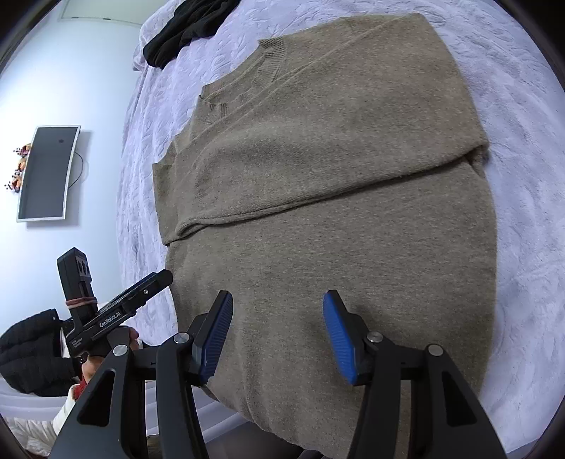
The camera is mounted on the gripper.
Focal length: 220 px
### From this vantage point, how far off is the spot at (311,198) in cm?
About 16.5 centimetres.

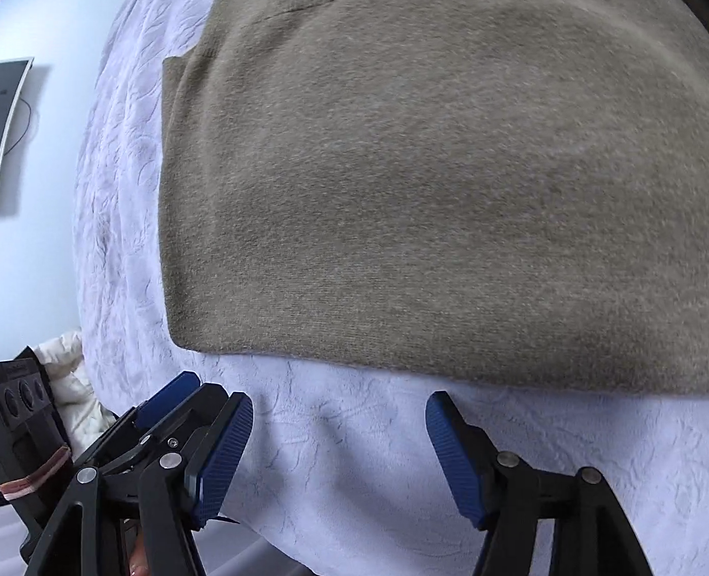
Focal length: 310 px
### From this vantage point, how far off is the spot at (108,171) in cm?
About 30.6 centimetres.

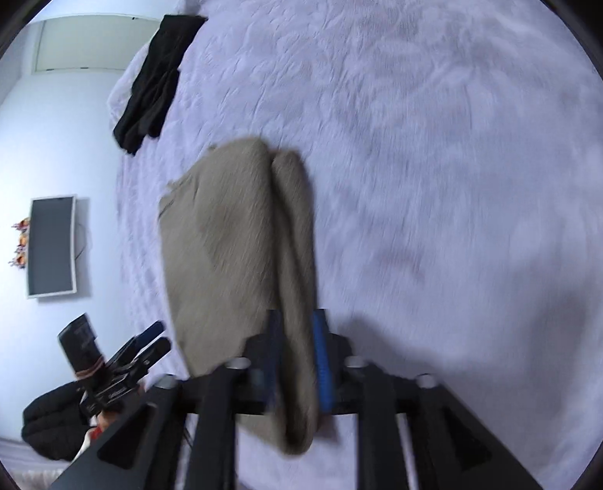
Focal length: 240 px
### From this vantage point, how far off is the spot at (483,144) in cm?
About 8.4 centimetres.

